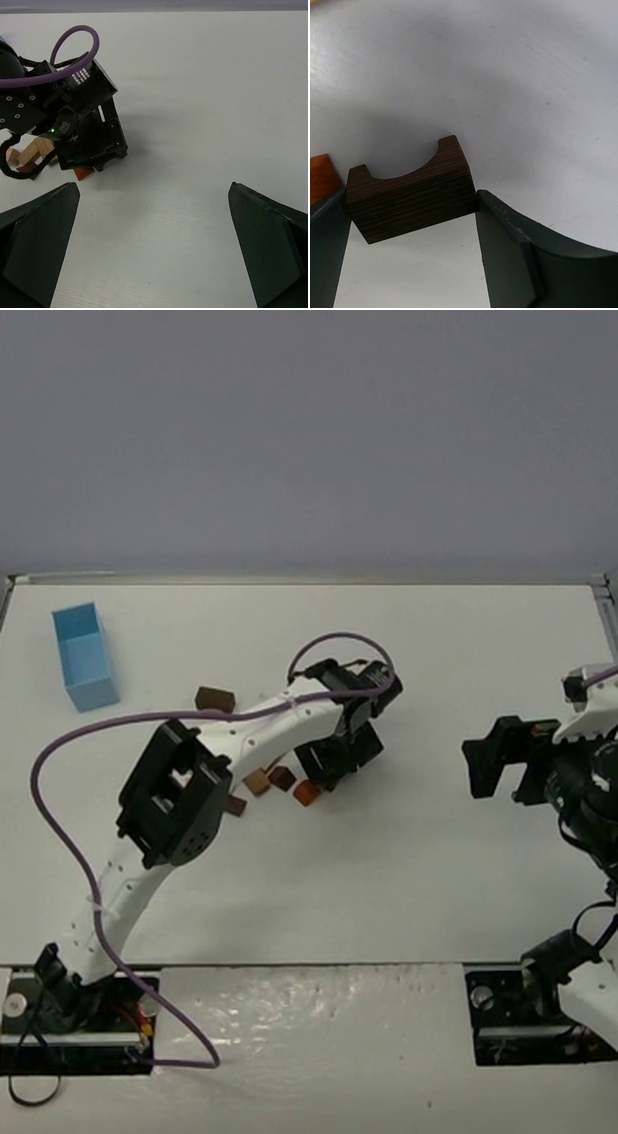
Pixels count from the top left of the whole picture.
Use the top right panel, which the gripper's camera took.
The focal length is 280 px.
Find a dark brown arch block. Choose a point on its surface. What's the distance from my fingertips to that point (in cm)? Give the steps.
Where the fingertips would meet: at (414, 194), depth ≈ 14.9 cm
Dark brown arch block: at (410, 194), depth ≈ 13.2 cm
Ahead = object depth − fingertip depth = 13.2 − 14.9 = -1.7 cm
Right of the fingertips ≈ -0.2 cm
Down from the fingertips ≈ -0.2 cm
Straight-line distance = √(ahead² + right² + down²) = √((-1.7)² + (-0.2)² + (-0.2)²) = 1.7 cm
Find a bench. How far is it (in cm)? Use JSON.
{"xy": [556, 94], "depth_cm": 13.9}
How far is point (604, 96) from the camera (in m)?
0.142
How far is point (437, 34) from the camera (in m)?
0.120
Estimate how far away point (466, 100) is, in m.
0.137
